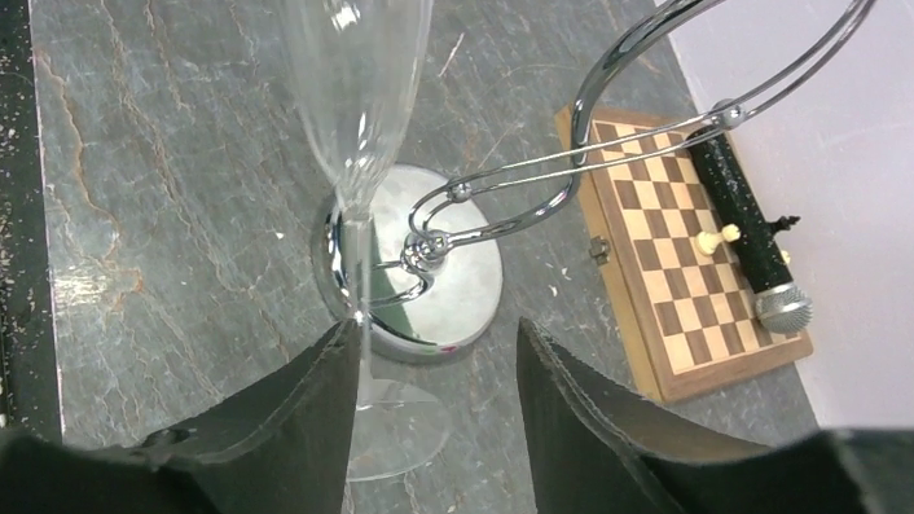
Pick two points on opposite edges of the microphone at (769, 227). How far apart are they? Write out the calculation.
Physical size ≈ 7.0 cm
Opposite edges: (731, 244), (795, 217)
Apparent size = √((795 - 731)² + (244 - 217)²) = 69 px
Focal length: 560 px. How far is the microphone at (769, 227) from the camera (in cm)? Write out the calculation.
Distance = focal length × physical size / apparent size = 560 × 7.0 / 69 = 56.8 cm
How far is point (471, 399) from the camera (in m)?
0.395
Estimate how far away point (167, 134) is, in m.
0.342
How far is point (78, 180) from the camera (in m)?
0.307
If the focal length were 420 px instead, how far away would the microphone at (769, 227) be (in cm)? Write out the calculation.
Distance = focal length × physical size / apparent size = 420 × 7.0 / 69 = 42.6 cm
